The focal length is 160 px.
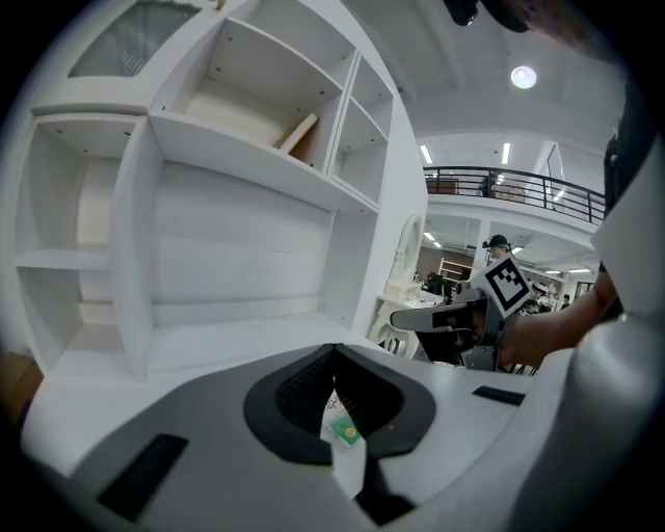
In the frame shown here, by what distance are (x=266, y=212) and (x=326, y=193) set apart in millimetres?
230

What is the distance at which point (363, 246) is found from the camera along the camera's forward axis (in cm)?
63.8

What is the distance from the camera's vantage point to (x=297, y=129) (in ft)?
1.20

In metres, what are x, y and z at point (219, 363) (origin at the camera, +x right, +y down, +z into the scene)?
(-0.285, 0.244, 0.312)

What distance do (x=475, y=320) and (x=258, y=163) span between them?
0.51 meters

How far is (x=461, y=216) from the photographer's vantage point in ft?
10.18

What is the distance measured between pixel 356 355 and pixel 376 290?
127.9 cm

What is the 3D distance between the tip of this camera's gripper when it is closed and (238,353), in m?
0.41

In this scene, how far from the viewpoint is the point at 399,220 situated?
133.1 centimetres

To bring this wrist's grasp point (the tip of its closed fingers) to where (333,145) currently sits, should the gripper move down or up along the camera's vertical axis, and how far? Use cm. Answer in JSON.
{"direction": "up", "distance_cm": 38.8}

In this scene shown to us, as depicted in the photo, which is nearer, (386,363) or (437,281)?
(386,363)

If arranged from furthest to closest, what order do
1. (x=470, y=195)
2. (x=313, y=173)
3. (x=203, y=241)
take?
(x=470, y=195)
(x=203, y=241)
(x=313, y=173)

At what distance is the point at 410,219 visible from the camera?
4.850 ft

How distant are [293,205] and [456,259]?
263.77 inches

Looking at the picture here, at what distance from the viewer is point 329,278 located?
30.03 inches

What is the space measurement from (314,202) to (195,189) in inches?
16.93

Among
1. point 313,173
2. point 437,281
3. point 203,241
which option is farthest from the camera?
point 437,281

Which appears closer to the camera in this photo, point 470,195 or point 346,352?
point 346,352

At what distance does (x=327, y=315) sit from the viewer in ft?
2.51

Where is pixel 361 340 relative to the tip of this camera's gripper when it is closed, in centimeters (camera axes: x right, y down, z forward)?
(11.0, 24.3, 48.8)

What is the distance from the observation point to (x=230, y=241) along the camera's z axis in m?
0.47

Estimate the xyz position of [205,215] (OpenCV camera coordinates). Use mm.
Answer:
(-390, -160, 395)

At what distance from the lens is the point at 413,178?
1.39 metres

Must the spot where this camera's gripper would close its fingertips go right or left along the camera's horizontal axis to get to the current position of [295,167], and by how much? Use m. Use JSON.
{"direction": "left", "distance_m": 0.094}

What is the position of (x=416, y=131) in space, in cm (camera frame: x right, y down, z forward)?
(231.4, -374.9, 321.4)

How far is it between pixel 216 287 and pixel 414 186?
1835 millimetres

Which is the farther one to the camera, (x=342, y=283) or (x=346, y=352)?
(x=342, y=283)
